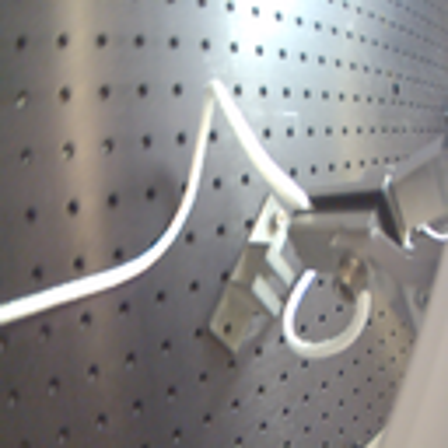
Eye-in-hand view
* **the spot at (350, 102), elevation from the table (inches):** 0.0
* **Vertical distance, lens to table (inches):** 8.1
